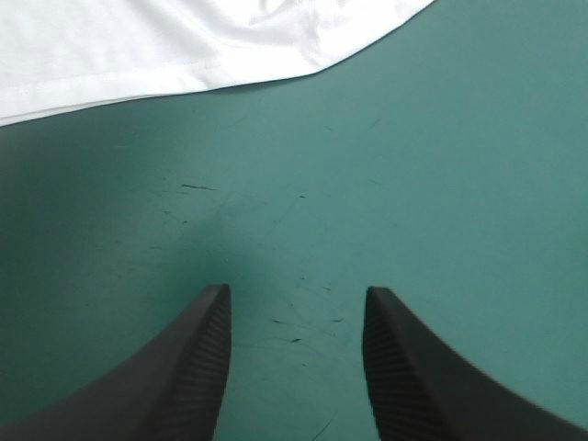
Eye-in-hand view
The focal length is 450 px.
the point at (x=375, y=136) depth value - 0.342 m.
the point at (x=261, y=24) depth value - 0.328 m.
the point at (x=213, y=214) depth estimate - 0.313 m.
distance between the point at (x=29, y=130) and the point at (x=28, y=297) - 0.106 m.
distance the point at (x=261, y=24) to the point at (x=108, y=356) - 0.247 m.
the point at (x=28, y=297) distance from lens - 0.285 m.
